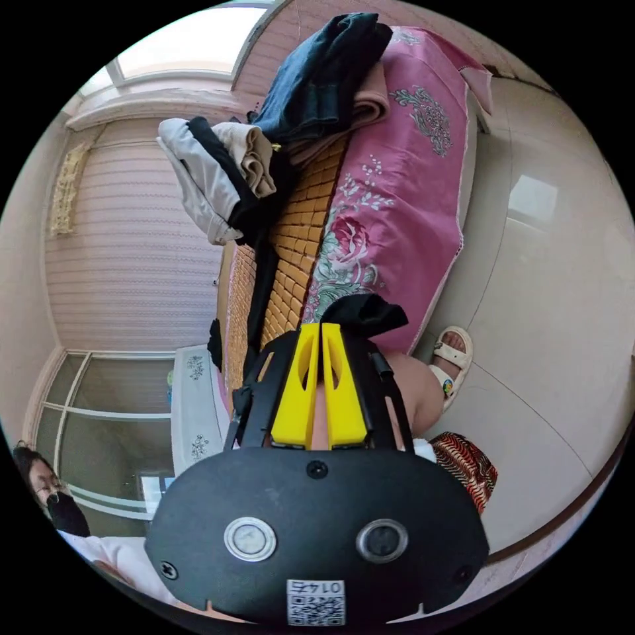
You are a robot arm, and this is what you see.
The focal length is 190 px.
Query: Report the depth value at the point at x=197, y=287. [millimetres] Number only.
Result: 2277
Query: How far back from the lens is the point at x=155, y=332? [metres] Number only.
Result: 2.190
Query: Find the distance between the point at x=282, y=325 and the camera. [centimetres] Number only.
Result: 45.2
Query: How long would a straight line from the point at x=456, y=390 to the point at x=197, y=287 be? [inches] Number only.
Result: 115.2
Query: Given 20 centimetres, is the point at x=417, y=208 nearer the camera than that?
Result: No
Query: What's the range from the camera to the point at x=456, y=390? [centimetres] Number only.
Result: 62.6
